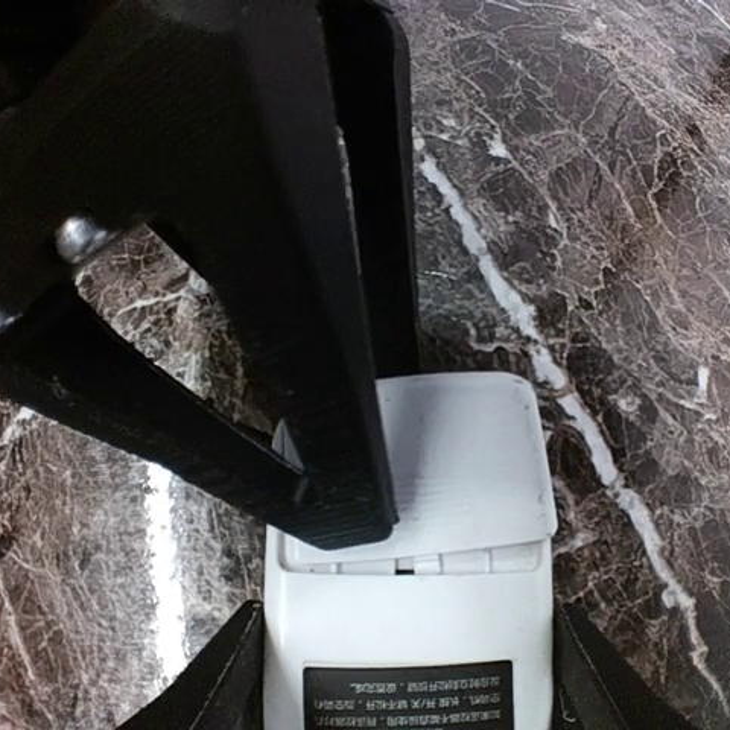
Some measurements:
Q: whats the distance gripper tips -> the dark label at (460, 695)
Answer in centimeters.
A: Roughly 1.9 cm.
